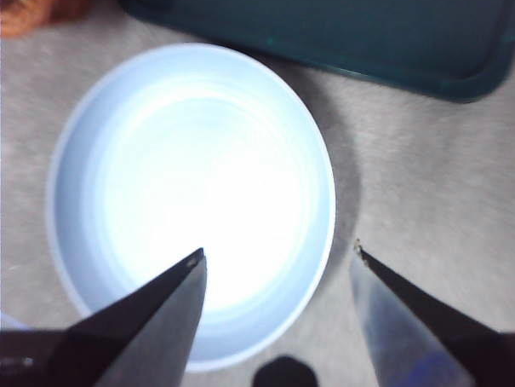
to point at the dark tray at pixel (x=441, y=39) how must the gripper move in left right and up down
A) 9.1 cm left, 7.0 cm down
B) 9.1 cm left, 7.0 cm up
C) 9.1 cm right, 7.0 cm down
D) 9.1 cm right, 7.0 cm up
D)
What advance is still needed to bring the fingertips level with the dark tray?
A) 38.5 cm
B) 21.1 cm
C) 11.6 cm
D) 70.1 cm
C)
